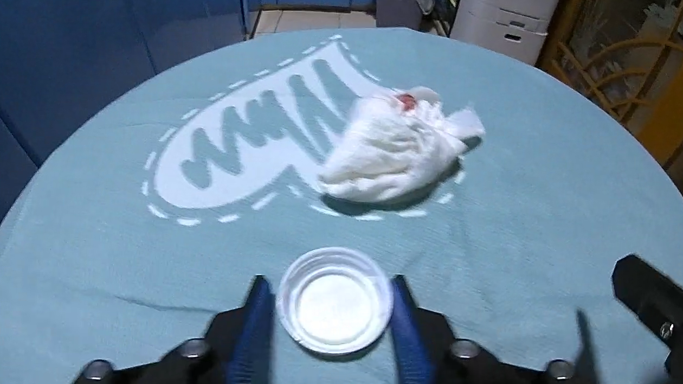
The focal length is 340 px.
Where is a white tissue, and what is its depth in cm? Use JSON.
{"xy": [392, 151], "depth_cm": 13.9}
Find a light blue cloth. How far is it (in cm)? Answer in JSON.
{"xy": [127, 241], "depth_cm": 13.7}
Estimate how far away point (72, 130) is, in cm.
39.5
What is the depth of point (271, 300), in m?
0.124
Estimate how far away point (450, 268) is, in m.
0.135
